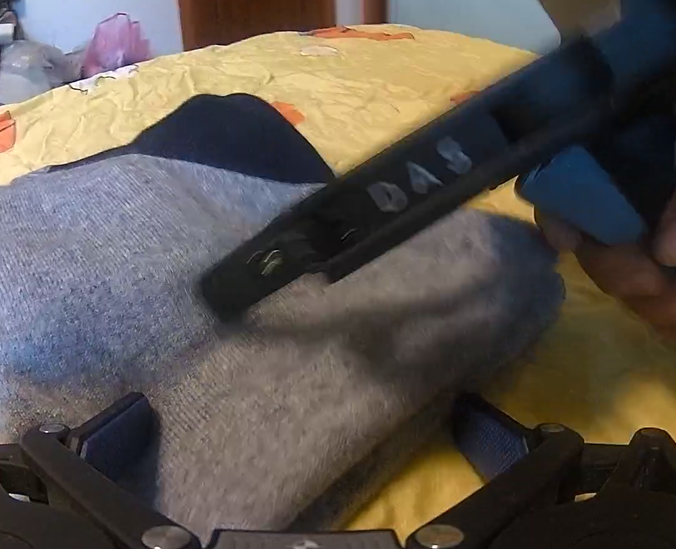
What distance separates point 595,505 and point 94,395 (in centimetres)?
13.0

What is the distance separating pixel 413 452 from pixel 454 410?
0.018 meters

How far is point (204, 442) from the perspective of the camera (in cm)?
11.8

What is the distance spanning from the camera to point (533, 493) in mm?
70

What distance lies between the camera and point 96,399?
121 millimetres

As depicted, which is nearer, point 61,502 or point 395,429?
point 61,502

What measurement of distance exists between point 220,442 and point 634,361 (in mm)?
161

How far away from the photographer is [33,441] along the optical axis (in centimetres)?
7.9

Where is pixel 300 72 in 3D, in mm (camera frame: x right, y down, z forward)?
(-40, -230, 494)

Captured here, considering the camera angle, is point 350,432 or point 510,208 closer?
point 350,432

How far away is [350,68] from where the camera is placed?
510 millimetres

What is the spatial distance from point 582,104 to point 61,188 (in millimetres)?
212

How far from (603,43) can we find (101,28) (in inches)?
81.47

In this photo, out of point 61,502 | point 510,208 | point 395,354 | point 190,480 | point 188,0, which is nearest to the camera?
point 61,502

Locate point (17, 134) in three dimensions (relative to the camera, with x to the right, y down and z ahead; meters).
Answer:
(-0.332, -0.151, 0.387)

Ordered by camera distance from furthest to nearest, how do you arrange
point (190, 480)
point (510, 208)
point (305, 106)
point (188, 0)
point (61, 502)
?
point (188, 0) → point (305, 106) → point (510, 208) → point (190, 480) → point (61, 502)

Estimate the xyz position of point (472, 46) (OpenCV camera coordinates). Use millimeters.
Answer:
(210, -346, 630)

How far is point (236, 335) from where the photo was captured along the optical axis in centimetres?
14.0

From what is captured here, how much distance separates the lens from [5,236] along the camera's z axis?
161 millimetres

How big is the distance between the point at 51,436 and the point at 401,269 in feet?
0.394

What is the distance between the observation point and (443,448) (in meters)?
0.136

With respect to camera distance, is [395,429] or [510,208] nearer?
[395,429]

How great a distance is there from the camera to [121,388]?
0.414 ft
